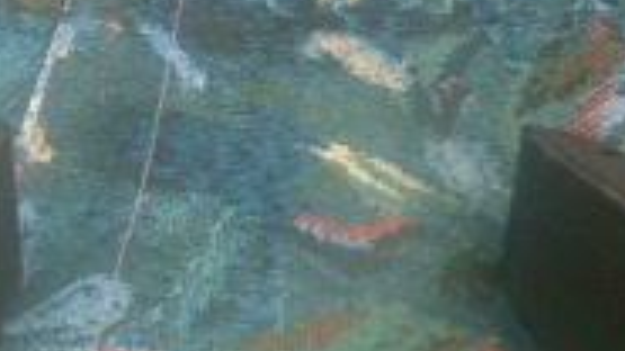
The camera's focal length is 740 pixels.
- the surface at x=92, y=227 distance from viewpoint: 89 millimetres
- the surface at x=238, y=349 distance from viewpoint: 86 millimetres
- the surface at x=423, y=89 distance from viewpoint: 101 millimetres
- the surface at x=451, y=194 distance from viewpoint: 97 millimetres
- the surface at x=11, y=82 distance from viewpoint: 95 millimetres
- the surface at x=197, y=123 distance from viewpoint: 96 millimetres
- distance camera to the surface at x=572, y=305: 85 millimetres
